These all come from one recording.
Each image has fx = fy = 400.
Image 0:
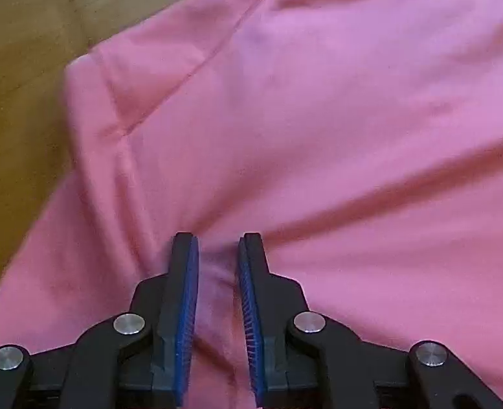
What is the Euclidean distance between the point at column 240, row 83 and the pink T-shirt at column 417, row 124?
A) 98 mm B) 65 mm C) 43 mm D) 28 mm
B
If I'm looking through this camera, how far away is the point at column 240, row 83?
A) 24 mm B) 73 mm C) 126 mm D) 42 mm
C
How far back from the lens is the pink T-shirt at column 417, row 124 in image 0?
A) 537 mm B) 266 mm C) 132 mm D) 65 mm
C
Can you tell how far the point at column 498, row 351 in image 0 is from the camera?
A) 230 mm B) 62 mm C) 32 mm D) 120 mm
D
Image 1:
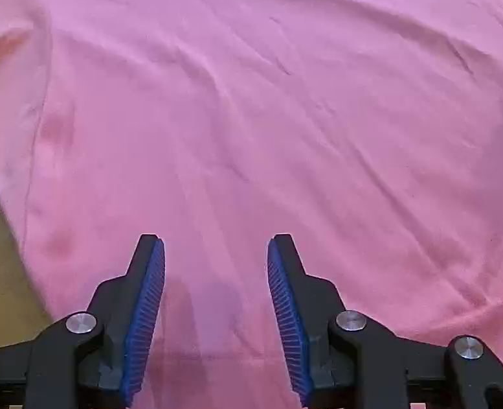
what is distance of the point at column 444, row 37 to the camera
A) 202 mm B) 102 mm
A
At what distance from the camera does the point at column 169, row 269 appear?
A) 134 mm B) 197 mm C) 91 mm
A
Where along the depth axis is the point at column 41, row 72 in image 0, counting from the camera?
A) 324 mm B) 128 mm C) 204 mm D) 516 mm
B
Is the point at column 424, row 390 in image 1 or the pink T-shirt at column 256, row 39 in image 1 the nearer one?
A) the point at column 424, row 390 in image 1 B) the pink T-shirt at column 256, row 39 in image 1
A
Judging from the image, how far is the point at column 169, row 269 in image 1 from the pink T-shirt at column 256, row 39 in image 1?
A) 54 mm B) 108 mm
B
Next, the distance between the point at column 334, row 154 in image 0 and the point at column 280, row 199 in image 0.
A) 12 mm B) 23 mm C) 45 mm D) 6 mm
B
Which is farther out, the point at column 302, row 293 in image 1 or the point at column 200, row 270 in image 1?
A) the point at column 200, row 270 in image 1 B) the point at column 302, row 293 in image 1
A
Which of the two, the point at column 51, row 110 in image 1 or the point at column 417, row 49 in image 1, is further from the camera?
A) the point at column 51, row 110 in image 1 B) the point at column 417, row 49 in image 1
B
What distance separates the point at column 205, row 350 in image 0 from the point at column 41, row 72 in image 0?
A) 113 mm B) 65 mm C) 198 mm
A
